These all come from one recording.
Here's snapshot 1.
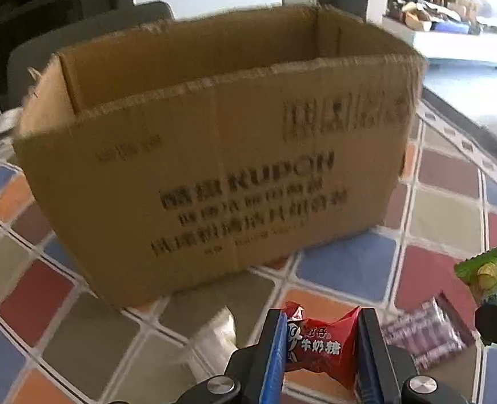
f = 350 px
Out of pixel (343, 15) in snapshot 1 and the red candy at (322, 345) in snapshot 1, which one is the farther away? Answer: pixel (343, 15) in snapshot 1
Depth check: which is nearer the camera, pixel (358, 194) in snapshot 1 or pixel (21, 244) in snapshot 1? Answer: pixel (358, 194) in snapshot 1
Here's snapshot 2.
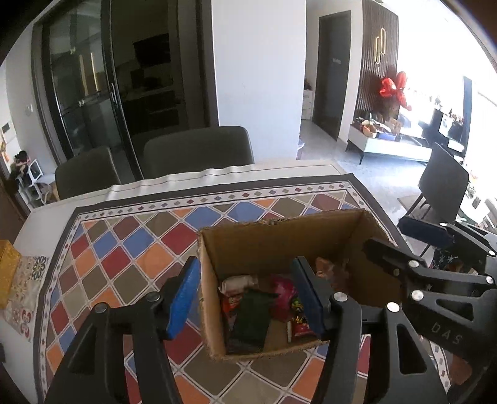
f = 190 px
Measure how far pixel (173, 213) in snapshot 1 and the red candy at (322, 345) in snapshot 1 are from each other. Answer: around 11.7cm
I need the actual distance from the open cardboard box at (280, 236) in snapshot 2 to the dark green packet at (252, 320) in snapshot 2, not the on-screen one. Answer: around 12.6cm
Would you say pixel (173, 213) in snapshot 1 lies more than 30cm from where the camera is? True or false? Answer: false
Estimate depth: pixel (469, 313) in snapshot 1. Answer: around 20.8cm
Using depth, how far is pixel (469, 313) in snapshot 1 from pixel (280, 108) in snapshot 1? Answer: around 19.5cm
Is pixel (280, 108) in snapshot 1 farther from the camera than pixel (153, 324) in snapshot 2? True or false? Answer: true
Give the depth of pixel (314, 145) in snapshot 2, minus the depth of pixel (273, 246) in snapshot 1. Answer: 211.1cm
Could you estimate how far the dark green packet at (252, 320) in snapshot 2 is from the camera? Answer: around 23.8cm
